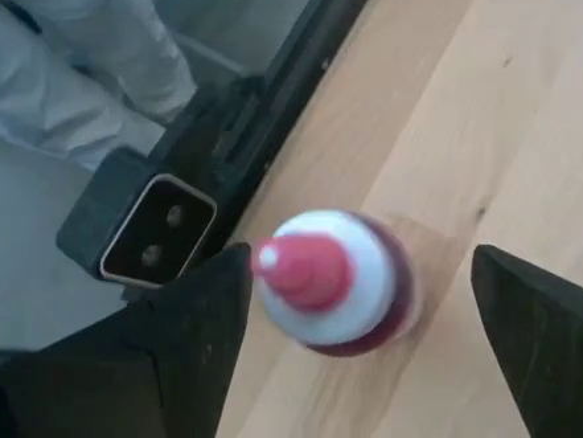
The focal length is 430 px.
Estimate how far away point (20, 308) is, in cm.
109.9
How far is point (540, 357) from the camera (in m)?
0.080
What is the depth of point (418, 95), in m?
0.192
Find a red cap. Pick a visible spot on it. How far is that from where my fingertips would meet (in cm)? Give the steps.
Where the fingertips would meet: at (369, 268), depth ≈ 10.9 cm
Red cap: at (299, 261), depth ≈ 8.8 cm
Ahead = object depth − fingertip depth = 8.8 − 10.9 = -2.1 cm
Right of the fingertips ≈ -1.6 cm
Down from the fingertips ≈ -0.5 cm
Total distance = √(ahead² + right² + down²) = √((-2.1)² + (-1.6)² + (-0.5)²) = 2.7 cm
